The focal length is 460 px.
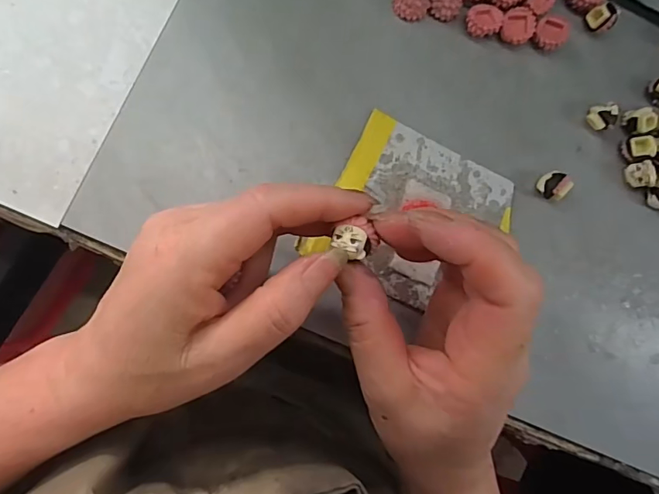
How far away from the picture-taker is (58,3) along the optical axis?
0.223 metres

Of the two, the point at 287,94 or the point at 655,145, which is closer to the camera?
the point at 287,94

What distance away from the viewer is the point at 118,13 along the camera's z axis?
0.229m

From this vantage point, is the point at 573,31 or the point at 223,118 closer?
the point at 223,118

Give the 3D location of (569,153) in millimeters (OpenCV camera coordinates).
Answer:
(143, -57, 283)

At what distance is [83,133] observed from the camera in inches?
8.77

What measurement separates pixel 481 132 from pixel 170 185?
177 mm

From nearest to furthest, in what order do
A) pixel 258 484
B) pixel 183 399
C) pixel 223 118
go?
pixel 183 399 < pixel 258 484 < pixel 223 118

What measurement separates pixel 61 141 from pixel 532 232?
0.260 metres

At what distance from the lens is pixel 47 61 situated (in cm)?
22.1

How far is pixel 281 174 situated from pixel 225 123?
0.040m

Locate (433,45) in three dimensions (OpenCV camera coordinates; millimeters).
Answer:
(61, -120, 269)

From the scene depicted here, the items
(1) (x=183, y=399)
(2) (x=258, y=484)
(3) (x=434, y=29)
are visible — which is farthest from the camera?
(3) (x=434, y=29)

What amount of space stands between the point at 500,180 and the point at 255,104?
5.70 inches

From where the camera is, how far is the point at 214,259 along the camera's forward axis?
16.5cm

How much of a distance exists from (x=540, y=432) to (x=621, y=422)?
0.046 metres

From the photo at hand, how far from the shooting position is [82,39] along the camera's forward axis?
0.225 meters

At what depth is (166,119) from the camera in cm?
23.3

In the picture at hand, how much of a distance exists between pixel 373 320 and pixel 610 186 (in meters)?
0.189

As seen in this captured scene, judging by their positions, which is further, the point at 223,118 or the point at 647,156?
the point at 647,156

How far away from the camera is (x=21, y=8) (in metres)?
0.219

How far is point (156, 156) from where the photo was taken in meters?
0.231

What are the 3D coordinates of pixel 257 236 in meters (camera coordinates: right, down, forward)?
(-0.027, -0.004, 0.170)
